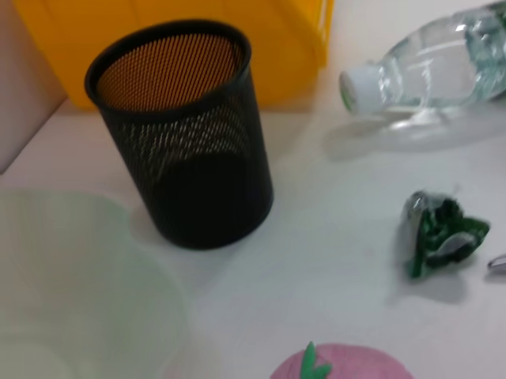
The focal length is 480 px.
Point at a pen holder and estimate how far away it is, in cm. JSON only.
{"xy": [189, 133], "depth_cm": 22.5}
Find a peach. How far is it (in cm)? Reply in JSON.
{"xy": [341, 366], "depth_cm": 22.2}
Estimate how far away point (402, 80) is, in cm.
30.8
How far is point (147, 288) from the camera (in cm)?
25.3
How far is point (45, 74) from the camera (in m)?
0.401
